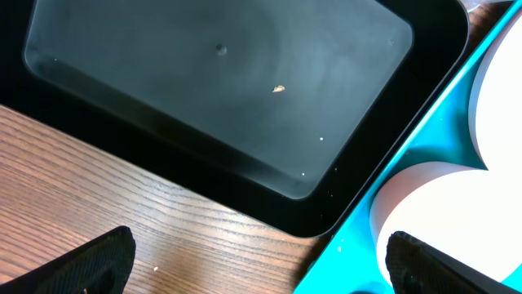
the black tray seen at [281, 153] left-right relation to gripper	Right.
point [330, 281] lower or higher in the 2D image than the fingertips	Lower.
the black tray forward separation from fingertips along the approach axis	127 millimetres.
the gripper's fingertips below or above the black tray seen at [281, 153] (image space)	Below.
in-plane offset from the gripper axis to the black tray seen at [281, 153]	Right 17 millimetres, down 30 millimetres.
